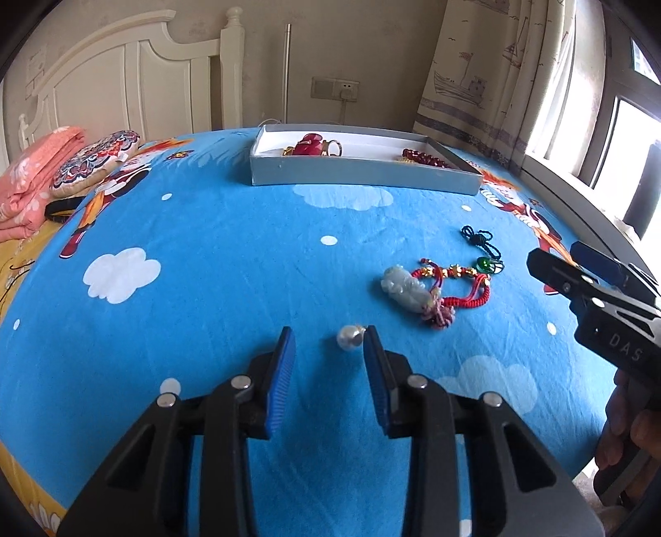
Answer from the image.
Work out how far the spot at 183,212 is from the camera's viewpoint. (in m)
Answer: 0.211 metres.
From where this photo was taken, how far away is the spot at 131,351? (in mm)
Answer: 110 millimetres.
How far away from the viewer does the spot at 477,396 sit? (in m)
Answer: 0.111 metres.
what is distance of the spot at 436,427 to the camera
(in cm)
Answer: 5.3 centimetres.
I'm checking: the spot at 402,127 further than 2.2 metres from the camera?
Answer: No.
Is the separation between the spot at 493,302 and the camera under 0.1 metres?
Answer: No.
